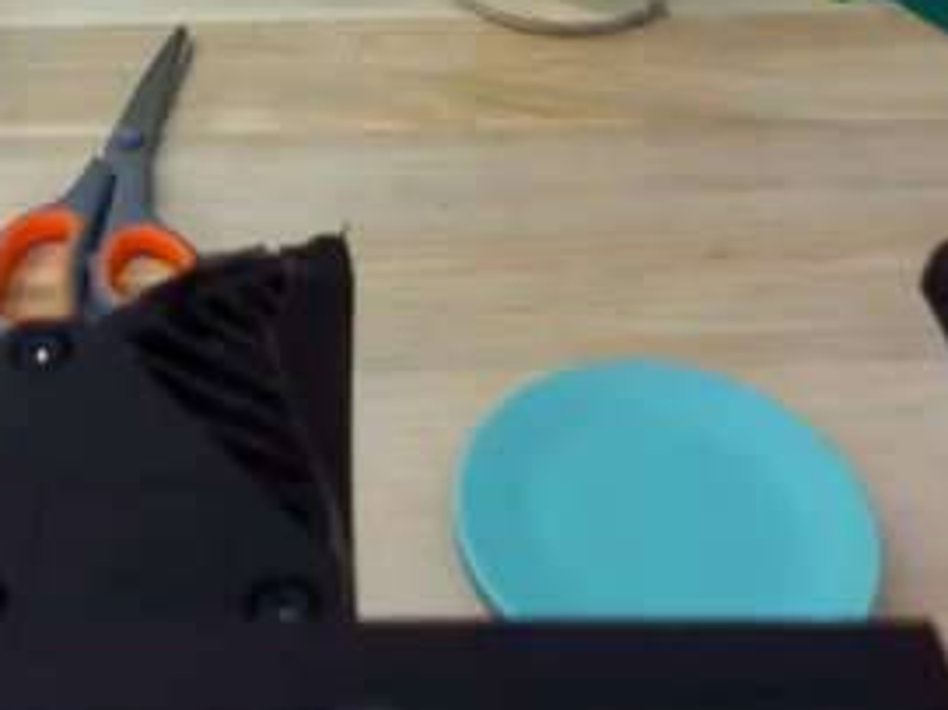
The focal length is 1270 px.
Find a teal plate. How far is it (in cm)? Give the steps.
Pixel: (662, 505)
Endpoints: (456, 489), (862, 489)
Span in the image = 862 - 456 = 406 px
Real span ≈ 11.3 cm
Depth = focal length * real span / span in the image = 1270 * 11.3 / 406 = 35.3 cm
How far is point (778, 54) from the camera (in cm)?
56.2
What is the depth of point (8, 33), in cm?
58.9
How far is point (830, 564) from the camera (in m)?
0.34
